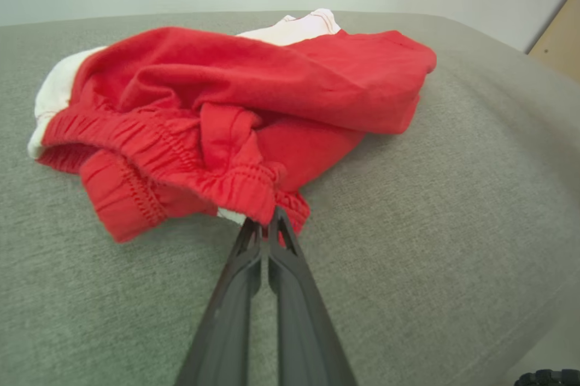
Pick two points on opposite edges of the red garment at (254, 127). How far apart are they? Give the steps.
Real span ≈ 20.4 cm
Opposite edges: (42, 140), (411, 118)
Apparent span = √((411 − 42)² + (140 − 118)²) = 370 px
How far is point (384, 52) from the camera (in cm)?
20.6
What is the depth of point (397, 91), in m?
0.154
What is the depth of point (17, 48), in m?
0.215
